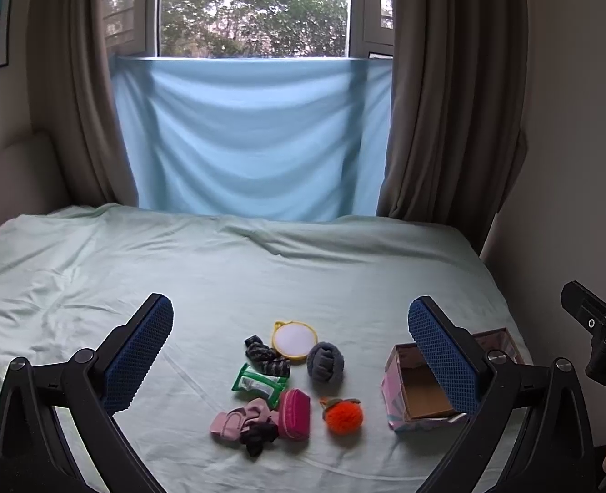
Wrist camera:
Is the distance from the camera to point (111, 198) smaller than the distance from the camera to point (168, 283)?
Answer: No.
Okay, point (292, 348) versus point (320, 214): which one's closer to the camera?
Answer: point (292, 348)
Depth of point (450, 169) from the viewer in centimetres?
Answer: 94.8
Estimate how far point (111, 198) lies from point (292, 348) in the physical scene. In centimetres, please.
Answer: 109.7
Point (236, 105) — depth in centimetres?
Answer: 103.1
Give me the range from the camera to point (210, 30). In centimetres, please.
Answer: 92.6
